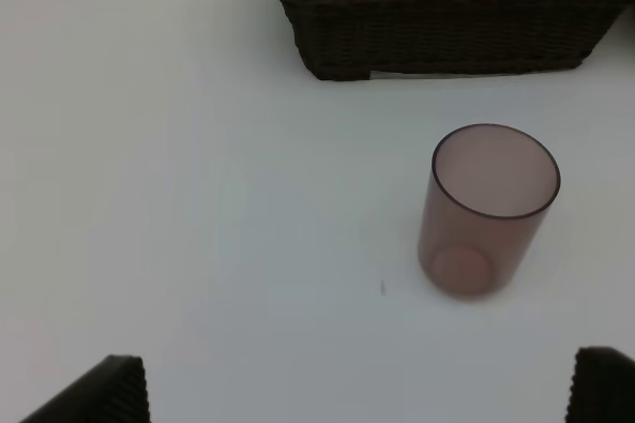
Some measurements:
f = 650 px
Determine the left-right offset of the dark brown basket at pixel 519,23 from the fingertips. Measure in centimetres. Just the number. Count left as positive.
-13.3
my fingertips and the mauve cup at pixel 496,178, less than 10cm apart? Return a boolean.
False
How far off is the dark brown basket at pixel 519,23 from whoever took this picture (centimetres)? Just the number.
49.0
